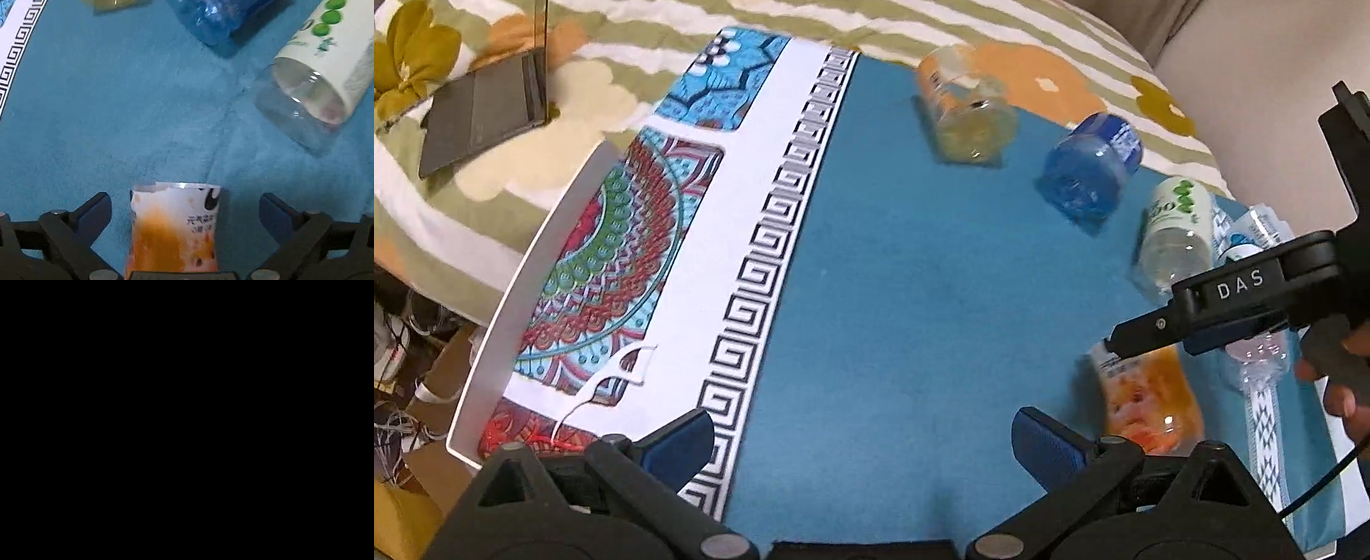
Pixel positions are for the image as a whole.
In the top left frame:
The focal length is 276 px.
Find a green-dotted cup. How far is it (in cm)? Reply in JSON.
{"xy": [330, 60], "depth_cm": 13.4}
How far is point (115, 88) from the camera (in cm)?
22.6
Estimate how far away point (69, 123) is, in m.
0.230
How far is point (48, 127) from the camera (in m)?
0.234
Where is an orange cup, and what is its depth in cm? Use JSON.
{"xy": [176, 229], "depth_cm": 14.3}
